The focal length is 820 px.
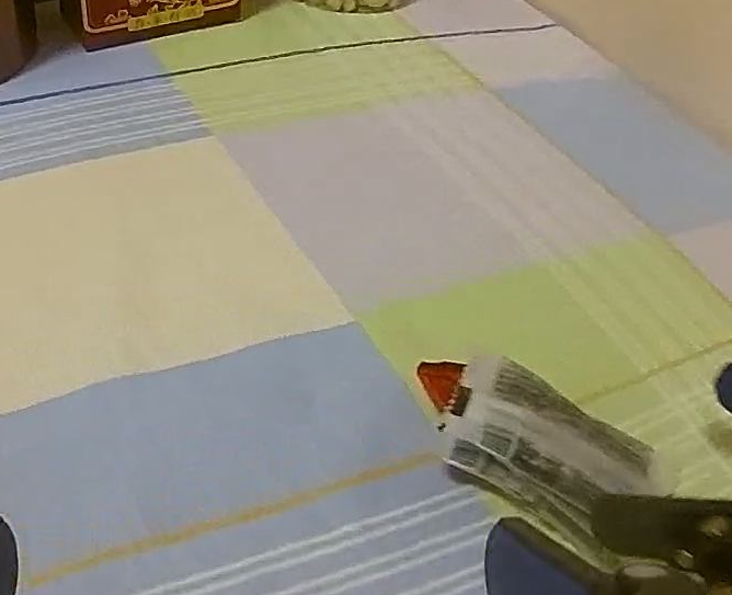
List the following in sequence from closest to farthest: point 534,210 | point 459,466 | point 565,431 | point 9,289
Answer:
point 565,431, point 459,466, point 9,289, point 534,210

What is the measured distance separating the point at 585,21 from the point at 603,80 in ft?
0.235

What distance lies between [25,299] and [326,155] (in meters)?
0.170

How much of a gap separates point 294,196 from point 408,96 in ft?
0.397

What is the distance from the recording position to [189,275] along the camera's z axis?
0.336 meters

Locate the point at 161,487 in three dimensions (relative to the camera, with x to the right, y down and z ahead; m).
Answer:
(-0.067, 0.063, 0.261)

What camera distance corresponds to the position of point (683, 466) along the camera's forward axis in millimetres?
294

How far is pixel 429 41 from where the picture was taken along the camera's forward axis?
0.523 m

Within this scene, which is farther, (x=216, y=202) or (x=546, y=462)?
(x=216, y=202)

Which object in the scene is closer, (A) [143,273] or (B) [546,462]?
(B) [546,462]

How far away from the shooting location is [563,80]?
0.507 m

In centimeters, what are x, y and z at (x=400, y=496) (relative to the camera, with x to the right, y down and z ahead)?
(1.2, 6.7, 27.1)

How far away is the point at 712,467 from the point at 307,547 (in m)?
0.162

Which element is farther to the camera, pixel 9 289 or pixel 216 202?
pixel 216 202

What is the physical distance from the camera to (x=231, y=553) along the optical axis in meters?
0.247

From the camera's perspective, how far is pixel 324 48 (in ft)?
1.630

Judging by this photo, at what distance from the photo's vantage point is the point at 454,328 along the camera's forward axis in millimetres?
333

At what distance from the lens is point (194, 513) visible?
25.6 cm

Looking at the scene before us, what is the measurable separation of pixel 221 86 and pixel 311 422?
24.0 centimetres

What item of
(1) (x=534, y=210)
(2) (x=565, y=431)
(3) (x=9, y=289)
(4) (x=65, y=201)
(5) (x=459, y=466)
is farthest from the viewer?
(1) (x=534, y=210)

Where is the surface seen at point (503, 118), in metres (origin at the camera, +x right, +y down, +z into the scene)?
(0.081, -0.103, 0.461)

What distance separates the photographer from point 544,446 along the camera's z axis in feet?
0.828

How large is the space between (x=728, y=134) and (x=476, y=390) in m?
0.321
